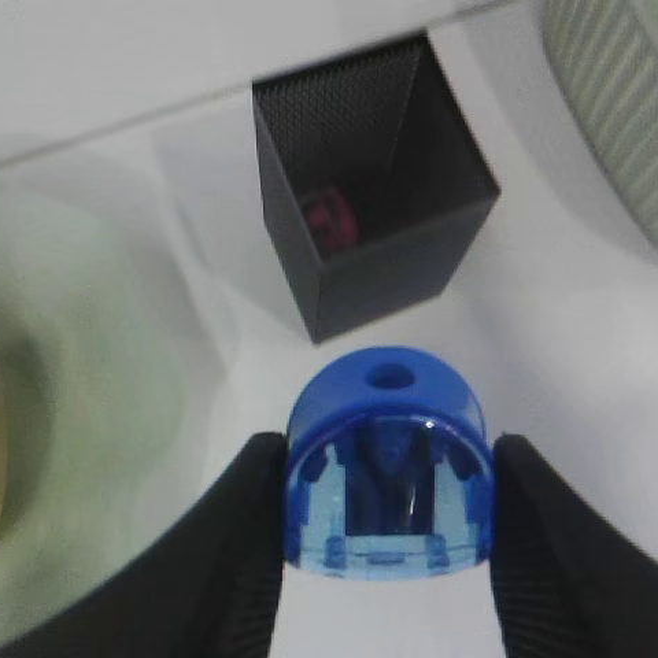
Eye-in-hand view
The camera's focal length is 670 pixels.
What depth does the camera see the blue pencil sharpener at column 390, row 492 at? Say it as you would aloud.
Four inches.
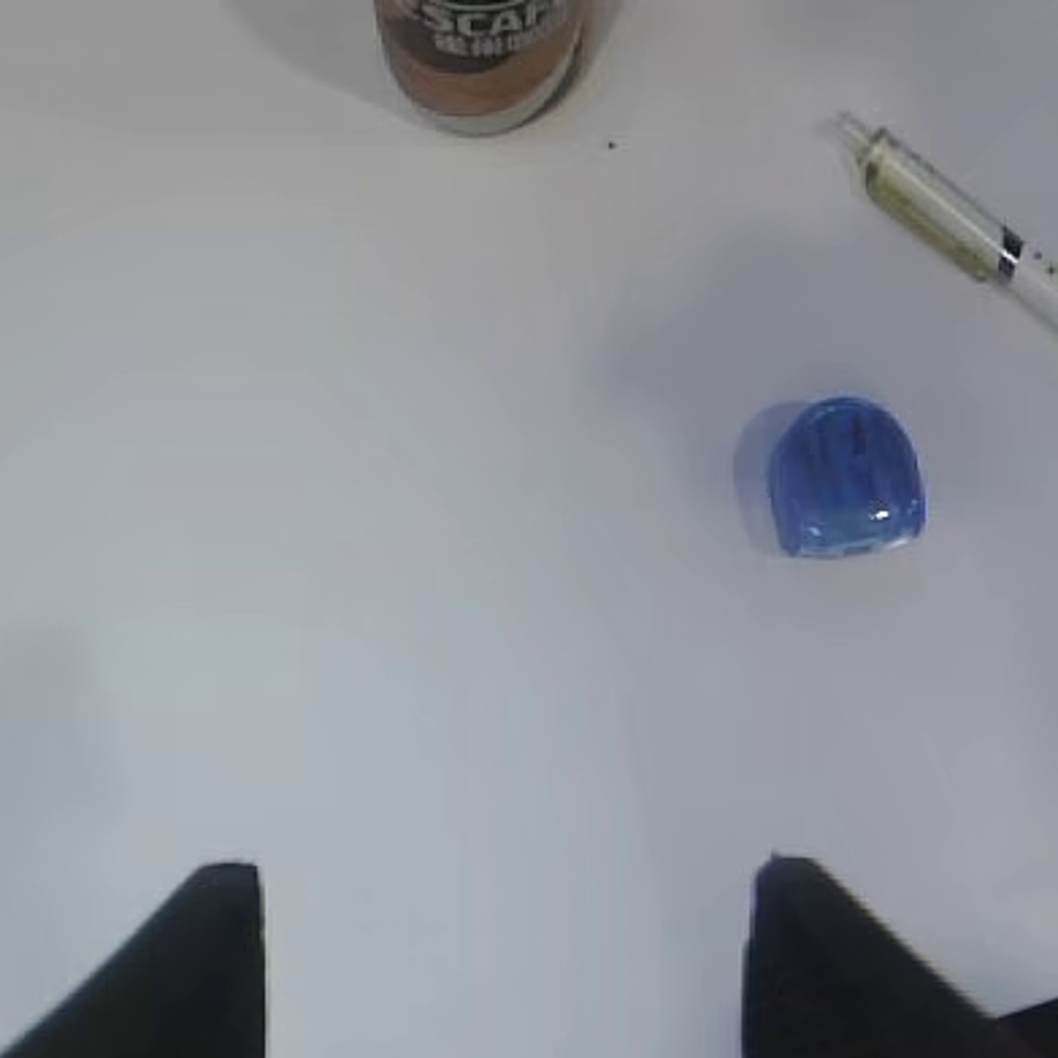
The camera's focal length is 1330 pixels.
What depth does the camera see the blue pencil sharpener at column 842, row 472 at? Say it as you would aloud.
Fourteen inches.
